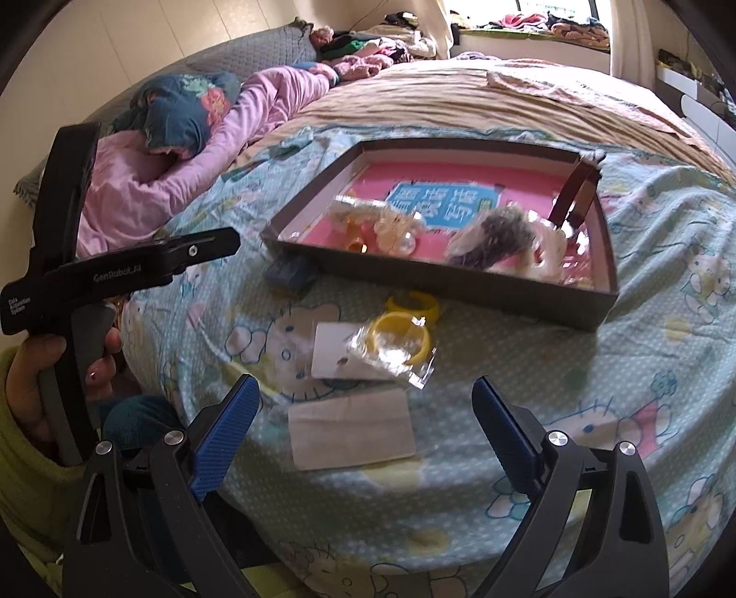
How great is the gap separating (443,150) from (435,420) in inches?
12.65

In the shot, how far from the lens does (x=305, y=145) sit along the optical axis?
1.805 ft

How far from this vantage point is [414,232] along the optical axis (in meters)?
0.234

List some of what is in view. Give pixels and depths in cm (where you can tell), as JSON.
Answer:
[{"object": "flat white packet", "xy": [352, 428], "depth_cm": 14.6}, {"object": "white card", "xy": [331, 354], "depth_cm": 18.1}, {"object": "clear bag", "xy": [400, 340]}, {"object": "shallow brown box", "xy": [607, 258]}, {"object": "small dark blue box", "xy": [290, 271], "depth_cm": 23.6}]

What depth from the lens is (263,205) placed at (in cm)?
40.6

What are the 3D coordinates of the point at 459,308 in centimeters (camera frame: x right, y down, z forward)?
(6.7, 0.4, 19.4)

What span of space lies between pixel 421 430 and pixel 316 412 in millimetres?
61

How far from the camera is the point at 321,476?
13.7 cm

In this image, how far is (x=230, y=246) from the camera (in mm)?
159

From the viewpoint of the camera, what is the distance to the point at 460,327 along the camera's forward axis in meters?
0.185

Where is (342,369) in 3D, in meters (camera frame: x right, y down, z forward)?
(-0.014, 0.042, 0.175)

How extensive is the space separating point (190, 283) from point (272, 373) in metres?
0.214

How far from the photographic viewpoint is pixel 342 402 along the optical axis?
0.152 metres

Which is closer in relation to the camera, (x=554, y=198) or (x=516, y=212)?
(x=516, y=212)

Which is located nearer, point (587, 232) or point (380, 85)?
point (587, 232)

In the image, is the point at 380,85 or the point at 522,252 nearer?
the point at 522,252

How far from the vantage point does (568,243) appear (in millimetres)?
194

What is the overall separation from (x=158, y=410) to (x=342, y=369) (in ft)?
0.710
